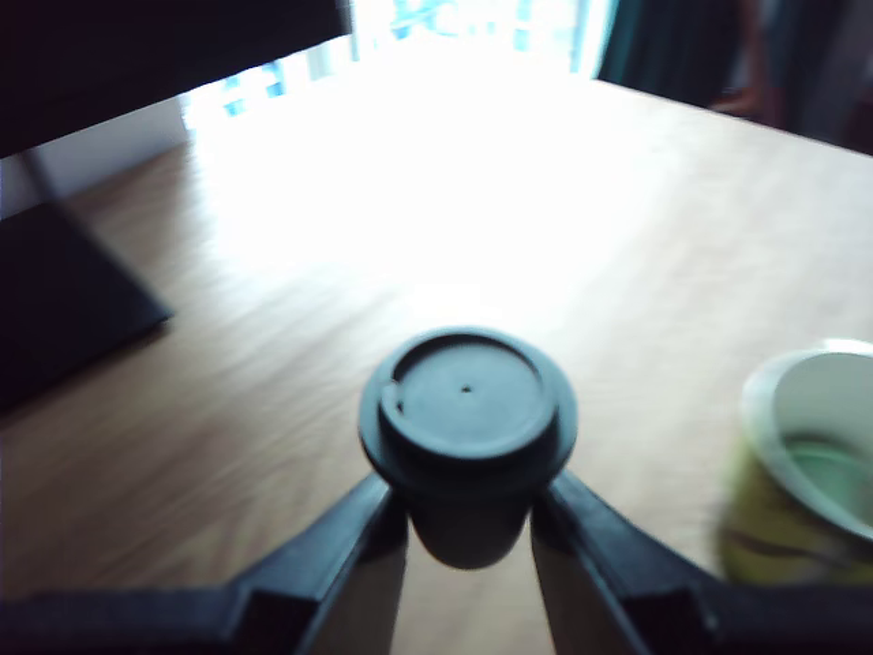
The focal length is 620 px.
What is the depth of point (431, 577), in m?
0.260
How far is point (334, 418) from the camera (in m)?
0.322
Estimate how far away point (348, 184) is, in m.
0.484
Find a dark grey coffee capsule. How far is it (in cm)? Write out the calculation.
Location: (468, 412)
Opposite edges: (370, 379), (542, 489)
Apparent size = √((542 − 370)² + (489 − 379)²) = 204 px
True size ≈ 3.2 cm
Distance = focal length × true size / apparent size = 620 × 3.2 / 204 = 9.7 cm
